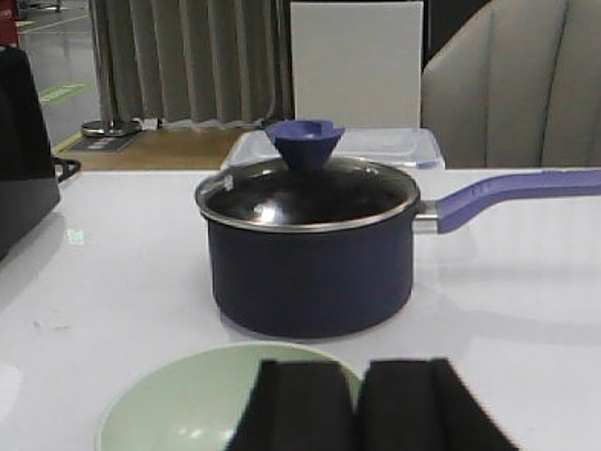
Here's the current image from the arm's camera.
(1) Seen from the camera, which is farther off, point (539, 317) or point (113, 249)?
Solution: point (113, 249)
(2) Is point (445, 384) located more distant from the camera compared to point (5, 378)?
Solution: no
(3) Which is further into the scene, point (508, 69) or point (81, 304)?
Solution: point (508, 69)
